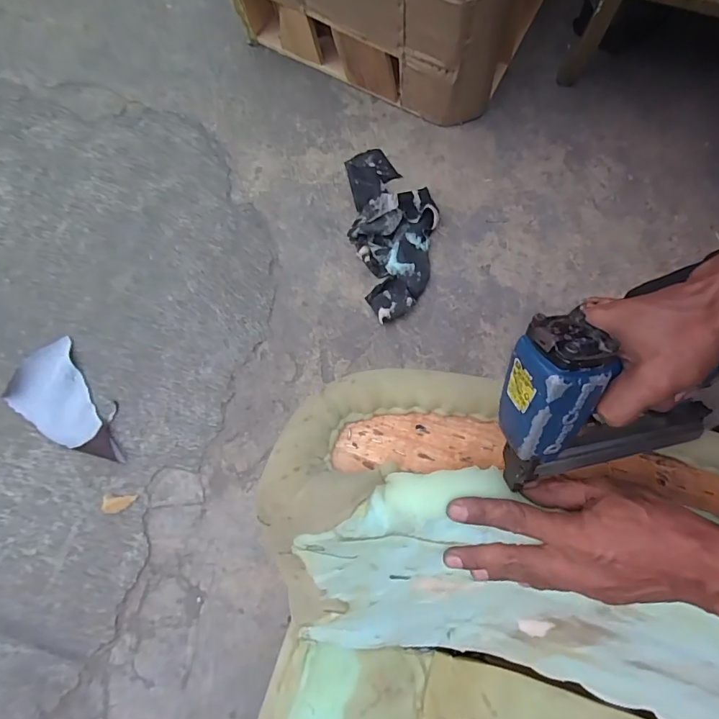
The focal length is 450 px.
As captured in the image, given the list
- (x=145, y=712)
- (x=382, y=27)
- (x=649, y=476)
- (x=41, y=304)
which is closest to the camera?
(x=649, y=476)

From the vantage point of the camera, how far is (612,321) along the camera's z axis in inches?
10.85

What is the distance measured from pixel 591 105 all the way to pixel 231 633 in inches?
57.72

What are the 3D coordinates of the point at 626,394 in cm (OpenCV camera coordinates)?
(16.4, 2.1, 25.9)

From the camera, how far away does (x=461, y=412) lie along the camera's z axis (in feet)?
1.308

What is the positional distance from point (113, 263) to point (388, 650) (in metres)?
1.006

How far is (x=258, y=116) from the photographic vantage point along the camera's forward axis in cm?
116.8

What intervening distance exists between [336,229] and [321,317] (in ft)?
0.723

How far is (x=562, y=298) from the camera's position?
98.8 cm

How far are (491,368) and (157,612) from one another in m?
0.840

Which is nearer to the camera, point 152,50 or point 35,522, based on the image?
point 35,522

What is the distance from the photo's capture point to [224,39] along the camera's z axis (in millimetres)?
1197

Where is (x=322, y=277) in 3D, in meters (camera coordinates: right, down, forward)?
(-0.079, -0.201, 1.076)

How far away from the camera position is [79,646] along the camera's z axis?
1036 millimetres

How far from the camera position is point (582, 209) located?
1.024 meters

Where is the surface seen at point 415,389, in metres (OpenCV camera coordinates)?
(0.053, 0.024, 0.402)

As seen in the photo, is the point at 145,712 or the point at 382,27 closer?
the point at 382,27

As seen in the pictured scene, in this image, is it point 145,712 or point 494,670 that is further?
point 145,712

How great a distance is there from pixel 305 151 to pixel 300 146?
0.019 meters

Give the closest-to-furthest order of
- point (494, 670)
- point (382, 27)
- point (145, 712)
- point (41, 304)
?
point (494, 670) → point (382, 27) → point (145, 712) → point (41, 304)

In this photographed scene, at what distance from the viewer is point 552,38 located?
1203 mm

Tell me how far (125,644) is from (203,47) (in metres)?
1.389

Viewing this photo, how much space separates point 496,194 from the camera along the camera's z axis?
105.7cm
